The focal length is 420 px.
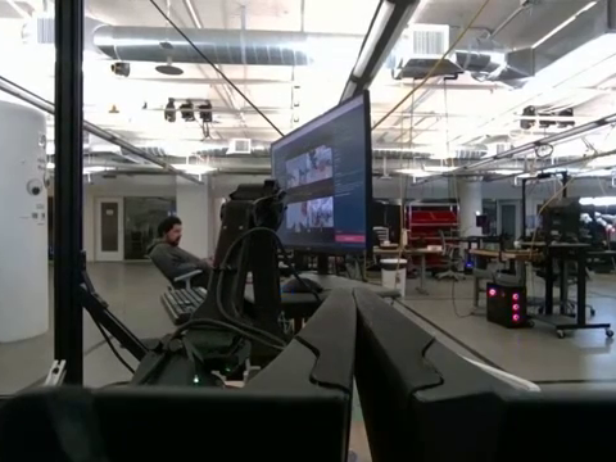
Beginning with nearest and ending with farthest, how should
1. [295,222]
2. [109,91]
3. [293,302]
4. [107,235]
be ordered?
[293,302]
[295,222]
[109,91]
[107,235]

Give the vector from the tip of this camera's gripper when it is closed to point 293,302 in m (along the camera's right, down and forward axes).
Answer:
(-0.052, 0.178, 1.040)

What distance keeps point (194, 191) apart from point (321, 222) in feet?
15.572

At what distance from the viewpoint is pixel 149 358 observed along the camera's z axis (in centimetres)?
42.7

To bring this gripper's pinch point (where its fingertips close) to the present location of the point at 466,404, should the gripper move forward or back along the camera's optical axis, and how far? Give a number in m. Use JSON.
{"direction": "back", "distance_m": 0.064}

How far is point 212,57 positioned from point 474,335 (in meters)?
3.685

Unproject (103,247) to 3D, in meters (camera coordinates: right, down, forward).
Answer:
(-2.752, 0.217, 5.601)

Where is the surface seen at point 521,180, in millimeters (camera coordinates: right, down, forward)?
(3012, -713, 5812)

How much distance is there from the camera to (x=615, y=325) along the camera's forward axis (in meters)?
4.422

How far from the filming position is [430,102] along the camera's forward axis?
17.803 ft

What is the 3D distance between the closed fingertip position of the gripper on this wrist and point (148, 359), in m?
0.380

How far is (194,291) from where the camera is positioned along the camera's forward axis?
1469 millimetres

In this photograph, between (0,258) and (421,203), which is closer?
(0,258)

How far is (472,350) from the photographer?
12.247 feet

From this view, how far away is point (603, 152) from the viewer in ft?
17.978

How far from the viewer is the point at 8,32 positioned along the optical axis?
3682 millimetres

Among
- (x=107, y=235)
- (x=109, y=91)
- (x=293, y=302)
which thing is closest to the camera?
(x=293, y=302)

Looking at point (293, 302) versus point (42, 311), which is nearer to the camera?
point (293, 302)

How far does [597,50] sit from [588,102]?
6.067ft

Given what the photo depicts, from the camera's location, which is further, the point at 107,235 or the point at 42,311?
the point at 107,235

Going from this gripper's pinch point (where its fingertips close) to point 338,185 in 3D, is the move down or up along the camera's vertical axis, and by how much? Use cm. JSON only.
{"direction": "up", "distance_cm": 14.9}

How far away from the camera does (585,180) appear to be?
5817 mm

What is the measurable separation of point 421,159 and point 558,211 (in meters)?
2.029

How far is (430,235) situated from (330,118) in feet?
16.814

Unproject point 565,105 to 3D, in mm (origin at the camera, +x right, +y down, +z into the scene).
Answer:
(3366, -1635, 5372)

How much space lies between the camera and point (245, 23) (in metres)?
3.885

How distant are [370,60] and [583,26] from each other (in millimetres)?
2033
